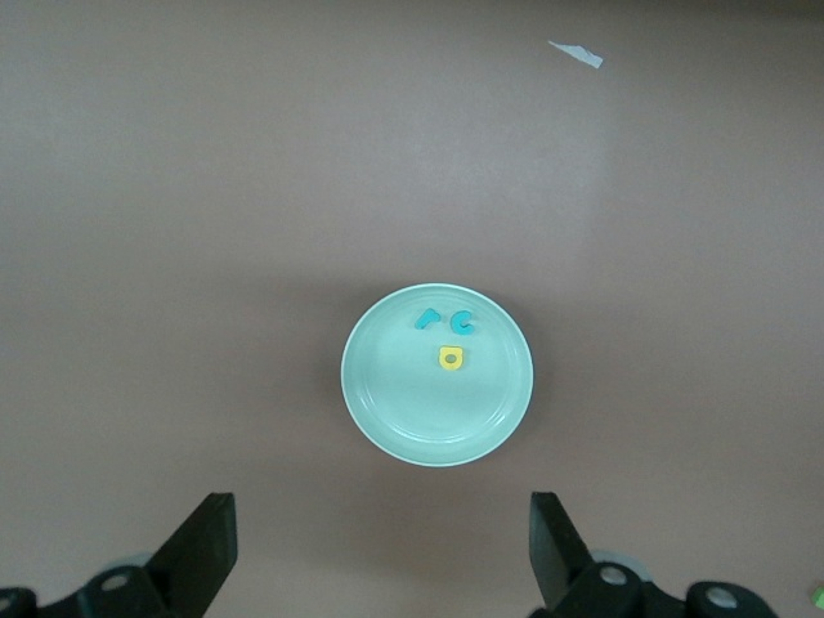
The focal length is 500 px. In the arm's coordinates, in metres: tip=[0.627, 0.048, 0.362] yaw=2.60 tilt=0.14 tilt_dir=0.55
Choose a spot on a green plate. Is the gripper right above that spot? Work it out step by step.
Green plate: at (435, 367)
Where the gripper would land: (429, 299)
Error right in the image ≈ 0.005 m
Error up in the image ≈ -0.075 m
Image right, in the arm's axes = (cos(yaw), sin(yaw)) = (cos(2.60), sin(2.60)) = (-0.857, 0.516)
Image up, in the arm's axes = (-sin(yaw), cos(yaw)) = (-0.516, -0.857)
Move = error right × image right + error up × image up = 0.005 × (-0.857, 0.516) + (-0.075) × (-0.516, -0.857) = (0.034, 0.067) m
New position = tip + move = (0.627, 0.048) + (0.034, 0.067) = (0.661, 0.115) m
Length of the move = √(0.034² + 0.067²) = 0.075 m
Lined up (within 0.02 m)? 0.075 ≥ 0.02, so no
